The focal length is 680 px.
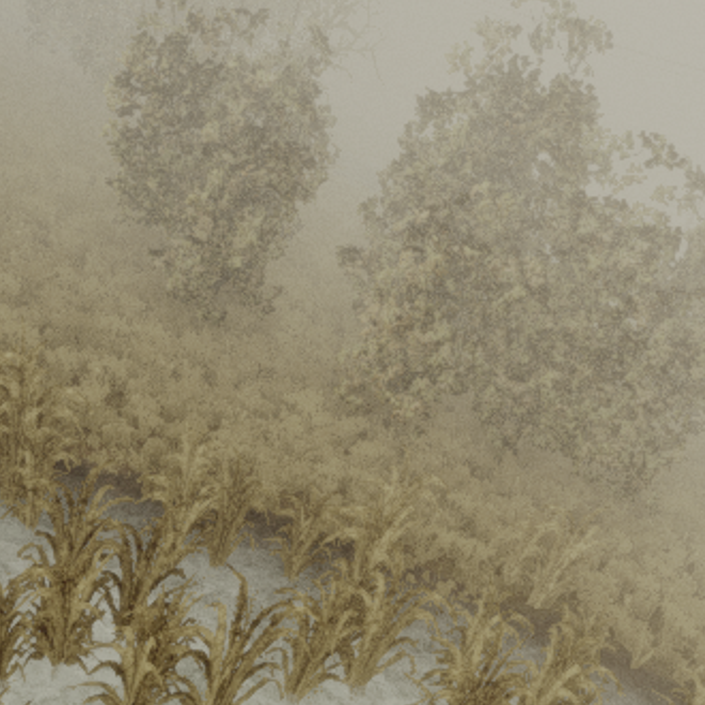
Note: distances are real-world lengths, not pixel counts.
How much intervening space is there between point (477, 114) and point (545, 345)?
4.50 meters

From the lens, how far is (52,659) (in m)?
5.87

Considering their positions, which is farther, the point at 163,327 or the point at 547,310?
the point at 163,327

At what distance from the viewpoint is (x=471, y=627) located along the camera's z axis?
22.1 ft

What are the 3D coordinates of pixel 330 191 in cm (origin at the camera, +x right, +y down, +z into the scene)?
(-70, -629, 2801)

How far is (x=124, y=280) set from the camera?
12824 mm

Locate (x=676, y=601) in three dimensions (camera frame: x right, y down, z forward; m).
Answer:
(4.73, 3.64, 9.24)

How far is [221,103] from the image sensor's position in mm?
13045

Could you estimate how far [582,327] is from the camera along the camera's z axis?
9746 mm

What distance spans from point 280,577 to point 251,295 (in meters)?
5.69

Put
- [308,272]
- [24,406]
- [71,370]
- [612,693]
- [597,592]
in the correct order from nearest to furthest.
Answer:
[24,406] < [612,693] < [597,592] < [71,370] < [308,272]

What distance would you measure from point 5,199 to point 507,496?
1112 centimetres

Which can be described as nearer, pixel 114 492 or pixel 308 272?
pixel 114 492

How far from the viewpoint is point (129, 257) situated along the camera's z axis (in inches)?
561

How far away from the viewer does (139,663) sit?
17.5 feet

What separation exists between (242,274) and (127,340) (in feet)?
8.13

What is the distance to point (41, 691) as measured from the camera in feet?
19.5

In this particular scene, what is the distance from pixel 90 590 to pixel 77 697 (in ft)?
3.30

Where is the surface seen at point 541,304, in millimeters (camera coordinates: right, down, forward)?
(3055, -737, 10687)

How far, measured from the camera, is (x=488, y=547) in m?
8.50

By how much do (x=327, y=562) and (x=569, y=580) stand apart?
3067 mm

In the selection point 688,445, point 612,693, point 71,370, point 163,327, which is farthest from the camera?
point 688,445
